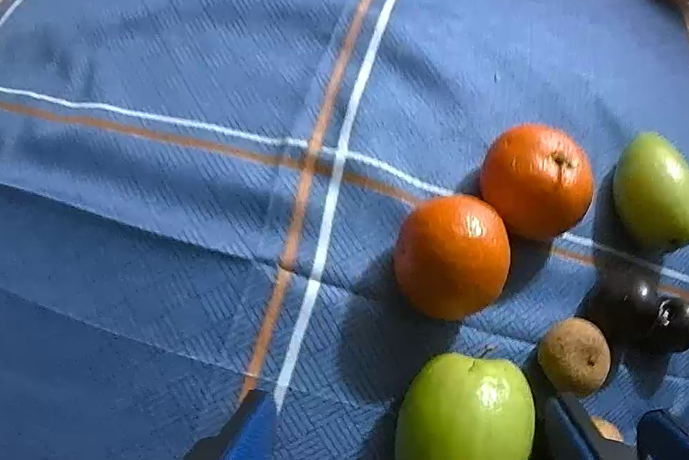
Not the length, the width: how wide is the orange @ (452,245)?
A: 7 cm B: 1 cm C: 2 cm D: 3 cm
-> D
How far off is the blue cloth @ (211,84) from the green fruit @ (468,416)?
A: 10 cm B: 14 cm C: 4 cm D: 7 cm
-> B
